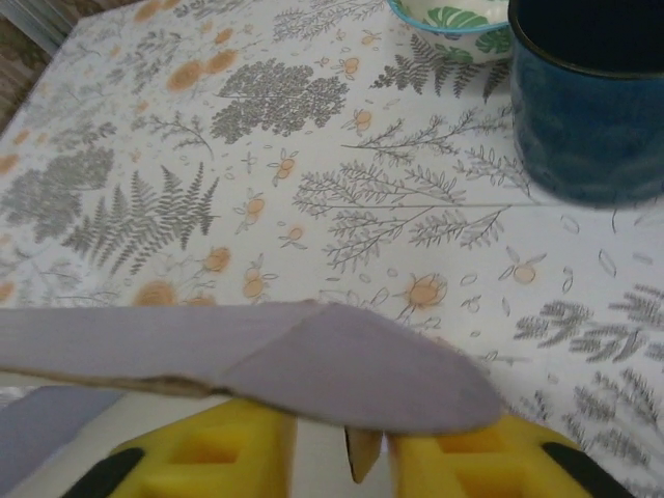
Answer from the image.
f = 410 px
Query: If the robot kept only the left half of the image, would the part of the bowl at x=467, y=31 still be visible?
Result: no
Query: Does the dark blue mug at x=588, y=56 appear somewhere other than right of the photo's centre?
Result: no
Query: Is the claim 'the bowl at x=467, y=31 is not on the right side of the photo' correct?
Result: no
Query: Sideways bump of the dark blue mug at x=588, y=56 with the gripper: leading edge is right or left, camera view?
Result: right
